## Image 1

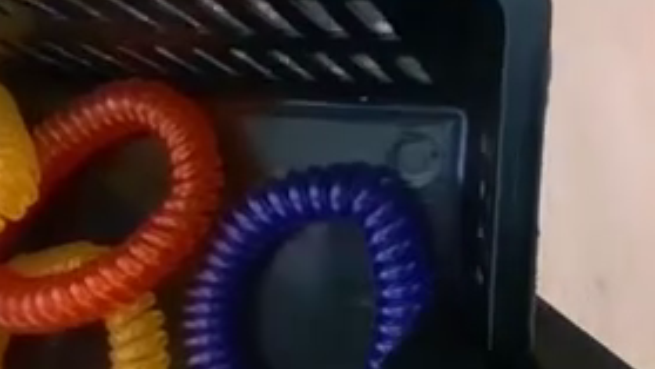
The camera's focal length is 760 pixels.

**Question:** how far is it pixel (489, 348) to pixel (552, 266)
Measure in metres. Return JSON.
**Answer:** {"value_m": 0.222}

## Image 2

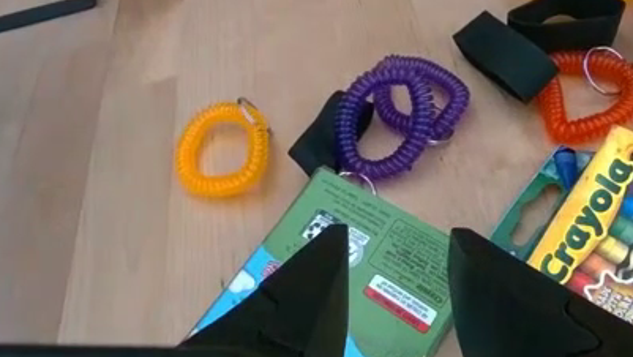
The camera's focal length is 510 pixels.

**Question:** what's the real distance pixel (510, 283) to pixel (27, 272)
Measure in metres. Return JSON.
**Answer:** {"value_m": 0.242}

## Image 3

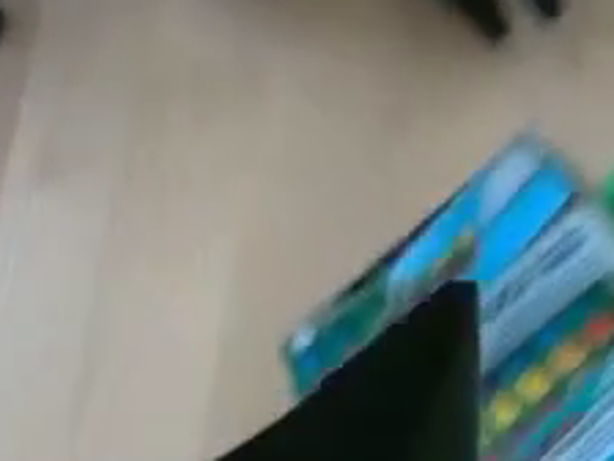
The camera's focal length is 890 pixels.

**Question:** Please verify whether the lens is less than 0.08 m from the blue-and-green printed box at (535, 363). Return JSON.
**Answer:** {"value": false}

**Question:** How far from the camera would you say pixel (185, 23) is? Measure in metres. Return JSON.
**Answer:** {"value_m": 0.333}

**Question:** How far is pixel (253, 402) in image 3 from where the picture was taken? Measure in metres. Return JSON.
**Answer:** {"value_m": 0.294}

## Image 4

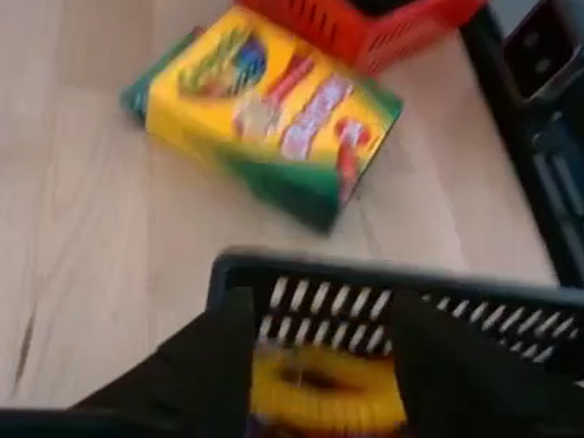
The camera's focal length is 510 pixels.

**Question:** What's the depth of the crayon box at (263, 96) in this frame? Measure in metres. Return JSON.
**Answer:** {"value_m": 0.228}

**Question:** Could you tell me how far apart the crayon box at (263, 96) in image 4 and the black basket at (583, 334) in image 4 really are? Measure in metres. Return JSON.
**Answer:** {"value_m": 0.158}

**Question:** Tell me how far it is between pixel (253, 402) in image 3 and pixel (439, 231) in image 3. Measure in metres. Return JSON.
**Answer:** {"value_m": 0.132}

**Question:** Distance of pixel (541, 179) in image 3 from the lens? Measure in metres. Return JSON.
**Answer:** {"value_m": 0.173}

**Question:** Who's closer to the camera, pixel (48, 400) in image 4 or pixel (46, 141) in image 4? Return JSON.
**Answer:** {"value": "pixel (48, 400) in image 4"}

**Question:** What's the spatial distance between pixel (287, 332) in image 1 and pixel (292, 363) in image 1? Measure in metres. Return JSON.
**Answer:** {"value_m": 0.006}

